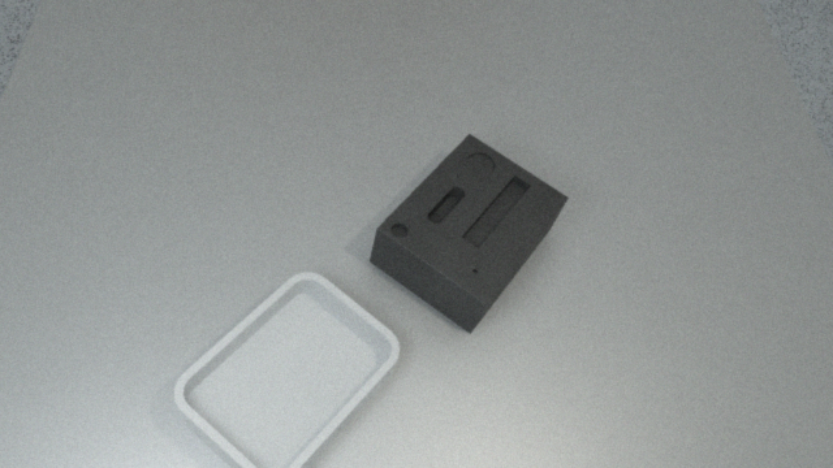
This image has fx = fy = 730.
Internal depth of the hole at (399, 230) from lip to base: 8 millimetres
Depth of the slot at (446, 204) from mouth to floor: 20 millimetres
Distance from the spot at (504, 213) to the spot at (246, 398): 370 millimetres
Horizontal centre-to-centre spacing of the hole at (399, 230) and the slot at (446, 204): 71 millimetres
